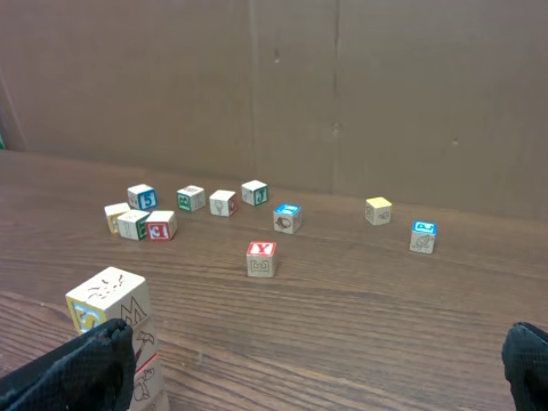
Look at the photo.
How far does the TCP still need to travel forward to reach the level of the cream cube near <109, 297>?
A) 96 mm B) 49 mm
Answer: A
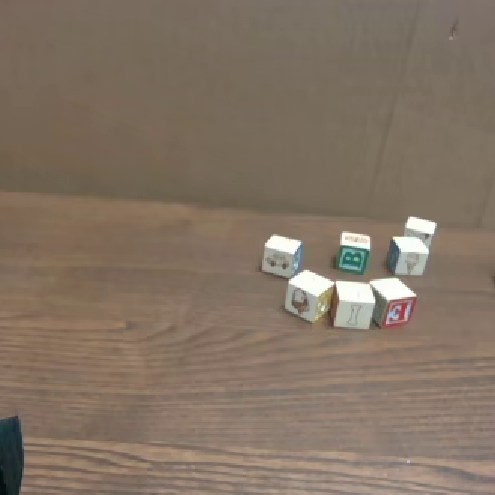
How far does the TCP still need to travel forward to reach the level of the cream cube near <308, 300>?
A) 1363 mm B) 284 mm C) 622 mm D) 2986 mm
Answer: B
